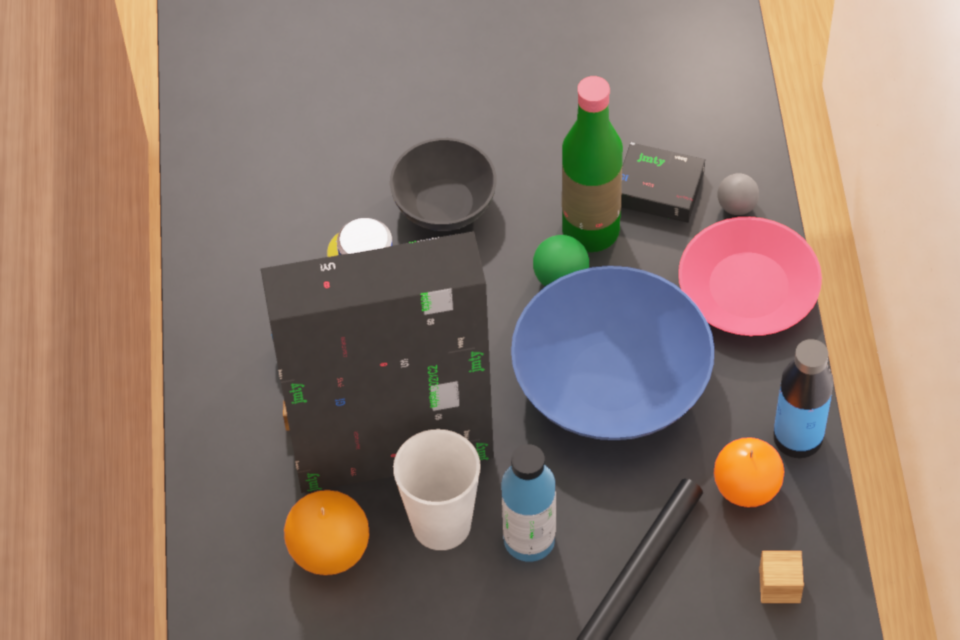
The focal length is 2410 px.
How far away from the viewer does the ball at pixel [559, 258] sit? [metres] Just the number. 2.40
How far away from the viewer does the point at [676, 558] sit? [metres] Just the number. 2.27
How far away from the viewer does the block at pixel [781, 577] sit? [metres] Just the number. 2.22
